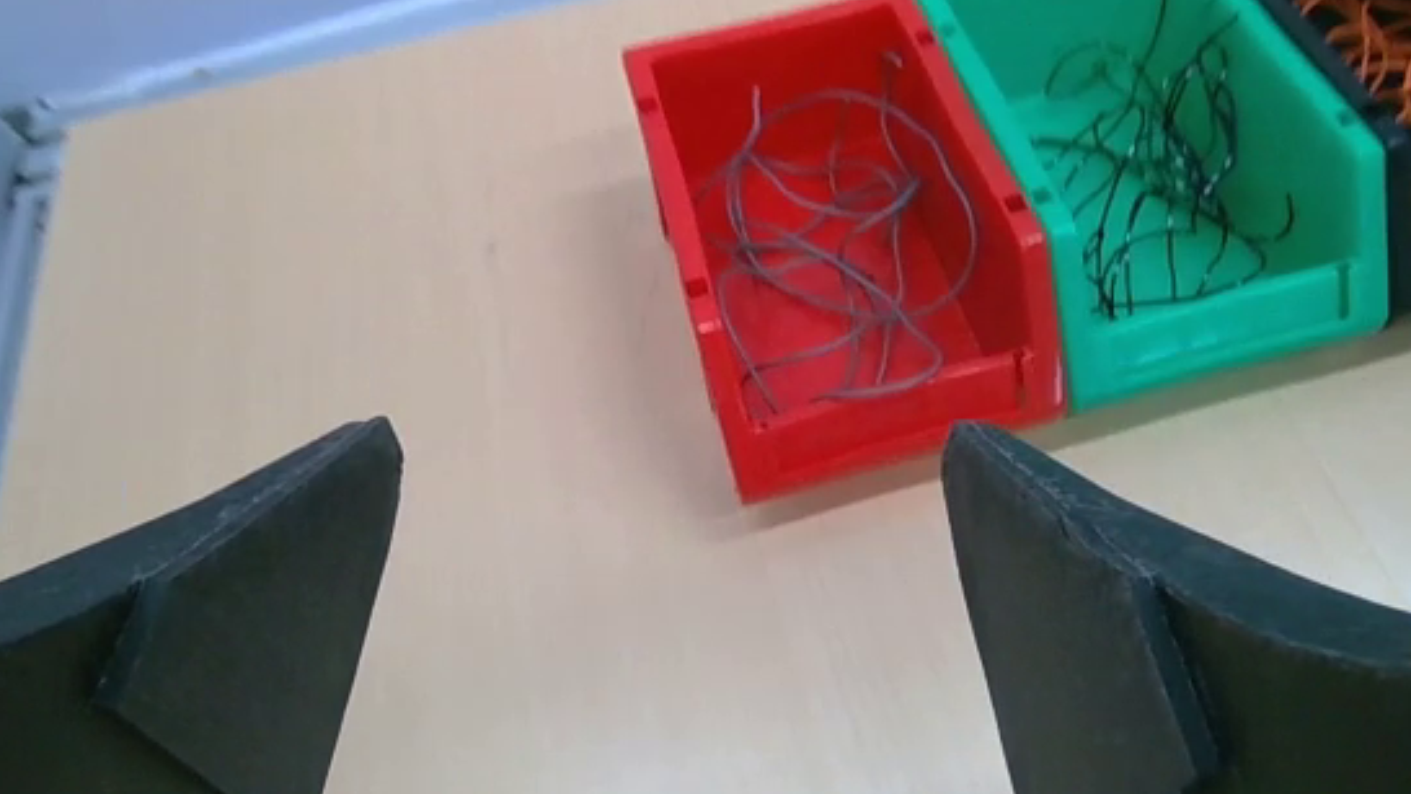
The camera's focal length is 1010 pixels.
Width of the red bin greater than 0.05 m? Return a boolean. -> True
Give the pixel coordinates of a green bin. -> (1221, 327)
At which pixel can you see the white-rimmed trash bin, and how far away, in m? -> I can't see the white-rimmed trash bin here.
